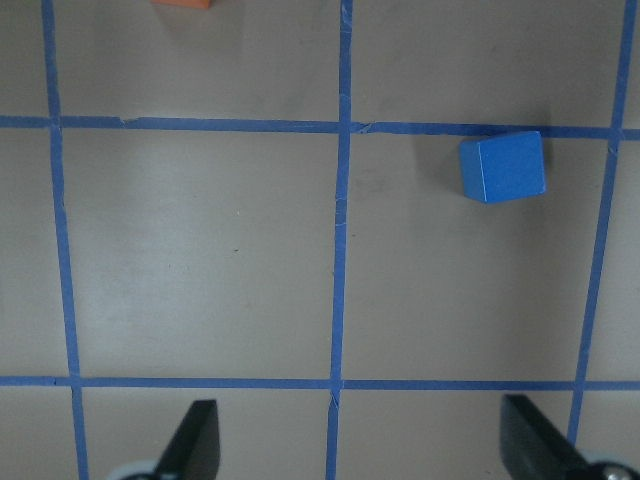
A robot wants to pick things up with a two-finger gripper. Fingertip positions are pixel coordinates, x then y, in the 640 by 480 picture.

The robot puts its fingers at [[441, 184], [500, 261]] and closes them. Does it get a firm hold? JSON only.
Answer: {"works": false, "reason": "slips"}

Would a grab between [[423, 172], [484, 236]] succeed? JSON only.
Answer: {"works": false, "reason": "slips"}

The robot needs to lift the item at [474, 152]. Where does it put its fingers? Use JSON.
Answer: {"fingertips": [[464, 210], [530, 121]]}

